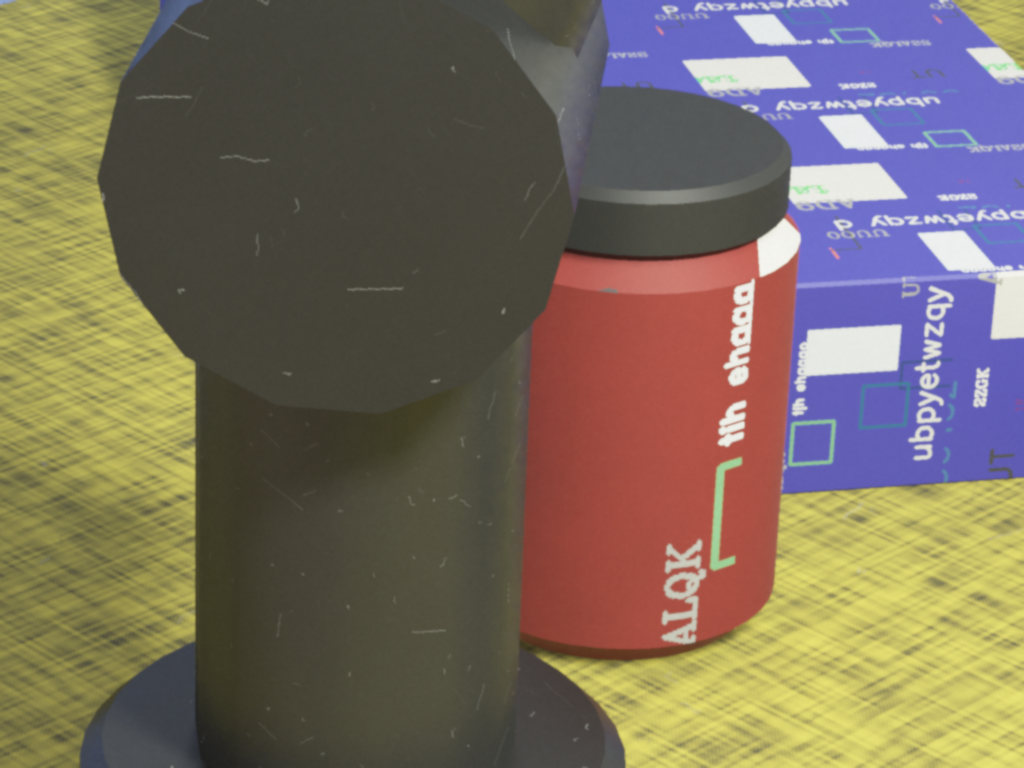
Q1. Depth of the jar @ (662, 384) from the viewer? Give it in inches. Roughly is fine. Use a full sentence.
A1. Measured from the camera, the jar @ (662, 384) is 29 in away.

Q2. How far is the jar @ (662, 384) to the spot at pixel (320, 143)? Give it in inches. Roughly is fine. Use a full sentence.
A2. The distance from the jar @ (662, 384) to the spot at pixel (320, 143) is 7 in.

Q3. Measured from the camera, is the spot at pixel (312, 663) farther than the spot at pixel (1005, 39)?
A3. no

